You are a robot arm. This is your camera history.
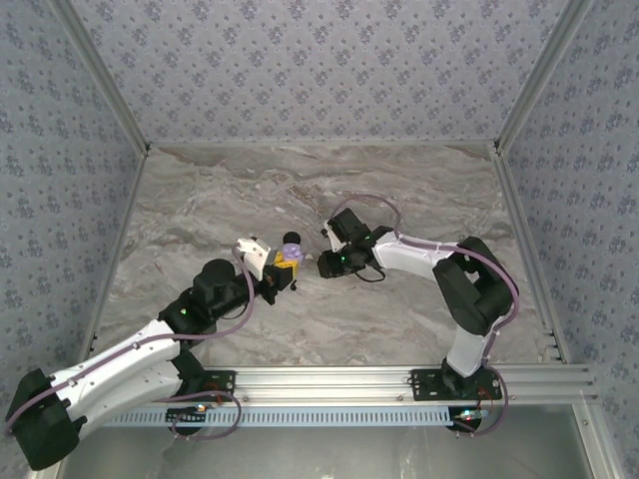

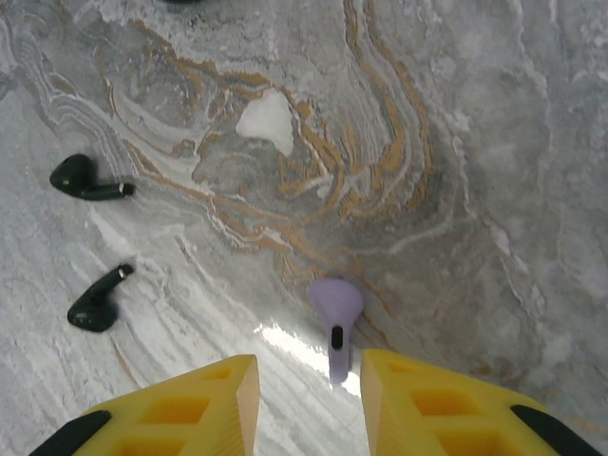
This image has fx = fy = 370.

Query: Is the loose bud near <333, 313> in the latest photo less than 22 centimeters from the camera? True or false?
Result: True.
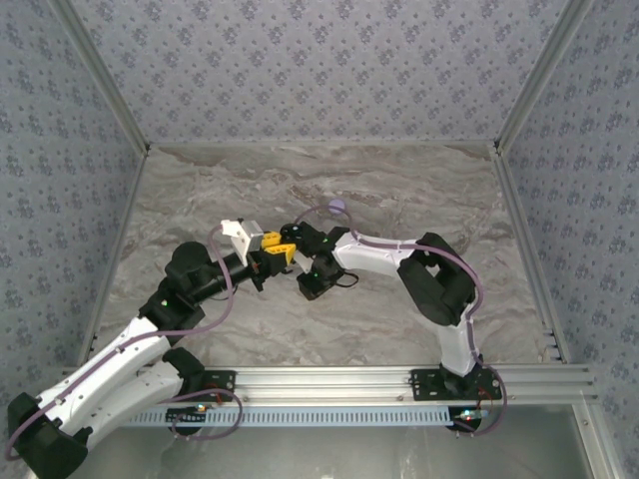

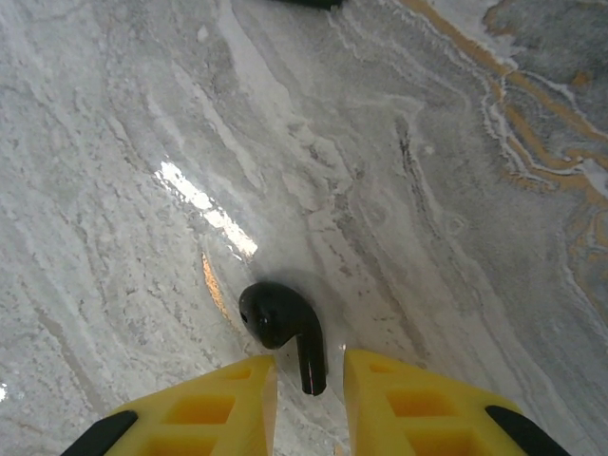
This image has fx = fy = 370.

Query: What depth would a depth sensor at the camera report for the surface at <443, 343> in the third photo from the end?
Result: Close to 10.6 centimeters.
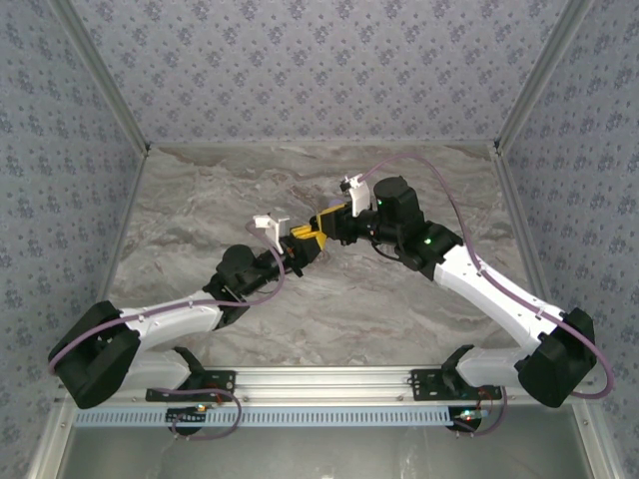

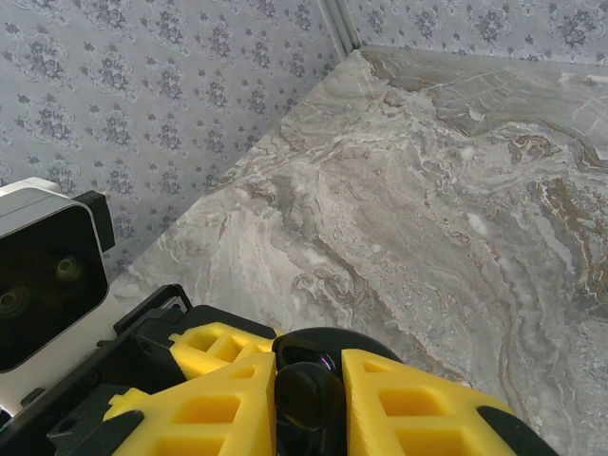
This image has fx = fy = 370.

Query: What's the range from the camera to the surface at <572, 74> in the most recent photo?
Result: It's roughly 46.5 centimeters from the lens.
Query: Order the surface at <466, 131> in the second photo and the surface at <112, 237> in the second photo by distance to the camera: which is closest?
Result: the surface at <466, 131> in the second photo
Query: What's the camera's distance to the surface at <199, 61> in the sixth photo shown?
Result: The depth is 62.6 centimeters.
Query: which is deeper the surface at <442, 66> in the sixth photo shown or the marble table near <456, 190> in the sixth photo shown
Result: The surface at <442, 66> in the sixth photo shown, by depth.
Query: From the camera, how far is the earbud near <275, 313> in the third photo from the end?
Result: It's roughly 8.3 centimeters from the lens.
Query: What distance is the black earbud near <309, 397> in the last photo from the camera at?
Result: 8.1 centimeters.
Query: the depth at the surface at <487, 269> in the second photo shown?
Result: Roughly 10.1 centimeters from the viewpoint.
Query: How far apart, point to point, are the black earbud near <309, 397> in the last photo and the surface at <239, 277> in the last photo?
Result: Roughly 44.1 centimeters.
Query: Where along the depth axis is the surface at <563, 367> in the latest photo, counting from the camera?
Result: Depth: 29.6 centimeters.
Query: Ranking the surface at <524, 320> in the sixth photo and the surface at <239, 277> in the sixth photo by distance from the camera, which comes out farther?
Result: My answer is the surface at <239, 277> in the sixth photo.
